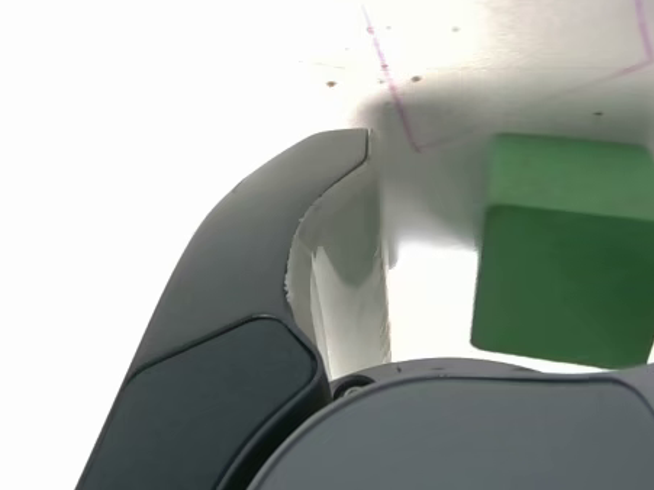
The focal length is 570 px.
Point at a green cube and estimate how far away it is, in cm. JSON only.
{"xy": [576, 248], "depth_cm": 11.7}
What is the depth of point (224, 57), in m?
0.156
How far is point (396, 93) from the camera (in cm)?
15.1
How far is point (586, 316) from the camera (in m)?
0.124
